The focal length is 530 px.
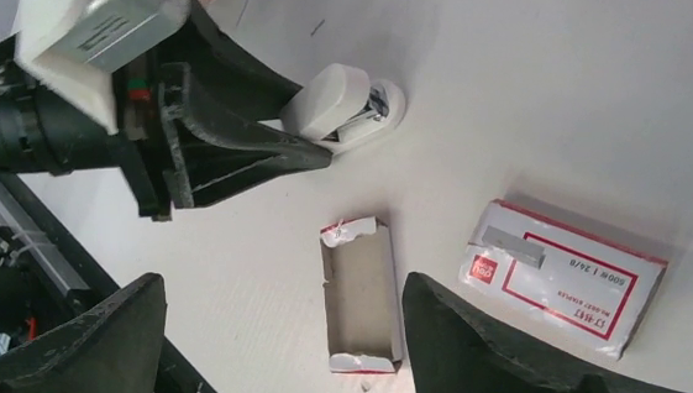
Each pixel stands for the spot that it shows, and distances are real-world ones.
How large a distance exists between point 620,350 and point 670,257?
0.127 feet

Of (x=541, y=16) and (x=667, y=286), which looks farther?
(x=541, y=16)

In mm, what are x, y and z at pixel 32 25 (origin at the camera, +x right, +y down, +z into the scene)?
(-91, -50, 146)

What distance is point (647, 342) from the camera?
20.7cm

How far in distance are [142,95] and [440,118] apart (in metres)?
0.14

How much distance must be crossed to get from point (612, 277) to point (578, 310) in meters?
0.02

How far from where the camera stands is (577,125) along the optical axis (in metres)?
0.23

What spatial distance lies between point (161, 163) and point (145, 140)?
20 mm

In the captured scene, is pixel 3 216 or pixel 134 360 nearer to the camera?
pixel 134 360

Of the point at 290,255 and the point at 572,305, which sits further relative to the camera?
the point at 290,255

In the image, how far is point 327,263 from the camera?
28.6 cm

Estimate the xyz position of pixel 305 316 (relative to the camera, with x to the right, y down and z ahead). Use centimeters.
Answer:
(-2.4, 6.8, 29.7)

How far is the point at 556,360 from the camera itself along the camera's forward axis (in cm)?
8.9

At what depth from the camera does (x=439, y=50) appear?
0.893 ft

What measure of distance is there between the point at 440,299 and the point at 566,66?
6.19 inches

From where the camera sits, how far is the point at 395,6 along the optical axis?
11.42 inches

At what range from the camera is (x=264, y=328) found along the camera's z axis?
313 millimetres

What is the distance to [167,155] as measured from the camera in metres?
0.22

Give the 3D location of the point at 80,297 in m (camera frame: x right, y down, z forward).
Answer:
(-0.228, 0.086, 0.429)

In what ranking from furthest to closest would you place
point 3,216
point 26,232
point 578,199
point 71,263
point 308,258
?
1. point 3,216
2. point 26,232
3. point 71,263
4. point 308,258
5. point 578,199

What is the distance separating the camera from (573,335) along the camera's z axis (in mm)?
210

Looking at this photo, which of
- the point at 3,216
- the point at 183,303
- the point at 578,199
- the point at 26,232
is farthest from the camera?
the point at 3,216

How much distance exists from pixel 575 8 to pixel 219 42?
15.3cm
